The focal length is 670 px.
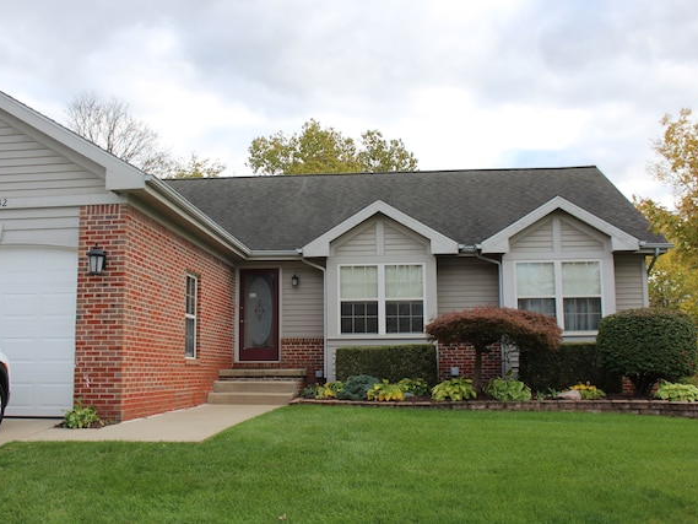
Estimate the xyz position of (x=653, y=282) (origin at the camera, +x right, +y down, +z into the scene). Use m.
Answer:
(11.69, 0.80, 25.89)

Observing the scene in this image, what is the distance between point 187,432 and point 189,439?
0.60 meters

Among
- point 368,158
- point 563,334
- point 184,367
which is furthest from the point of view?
point 368,158

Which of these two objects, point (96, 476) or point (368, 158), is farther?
point (368, 158)

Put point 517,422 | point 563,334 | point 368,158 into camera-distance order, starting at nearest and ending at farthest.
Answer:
point 517,422, point 563,334, point 368,158

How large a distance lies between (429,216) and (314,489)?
1071 centimetres

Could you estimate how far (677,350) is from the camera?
37.0 feet

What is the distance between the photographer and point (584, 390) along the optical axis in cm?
1167

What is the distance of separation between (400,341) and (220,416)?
4.74 metres

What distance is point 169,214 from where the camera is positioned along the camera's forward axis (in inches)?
394

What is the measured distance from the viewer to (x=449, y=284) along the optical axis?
13940 mm

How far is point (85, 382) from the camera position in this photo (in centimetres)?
859

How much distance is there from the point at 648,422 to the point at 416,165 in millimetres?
30444

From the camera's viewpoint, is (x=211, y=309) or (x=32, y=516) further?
(x=211, y=309)

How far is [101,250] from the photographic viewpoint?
8673 mm

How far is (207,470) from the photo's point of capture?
19.3 feet

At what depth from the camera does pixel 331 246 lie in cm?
1350

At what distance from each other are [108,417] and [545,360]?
7.63m

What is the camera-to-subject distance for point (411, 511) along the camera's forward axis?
475 cm

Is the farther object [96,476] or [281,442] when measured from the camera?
[281,442]

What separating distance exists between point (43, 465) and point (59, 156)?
4.60 metres

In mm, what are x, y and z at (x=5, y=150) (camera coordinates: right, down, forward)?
(-4739, -1540, 9186)

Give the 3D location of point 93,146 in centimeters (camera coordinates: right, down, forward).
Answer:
(-334, -151, 874)
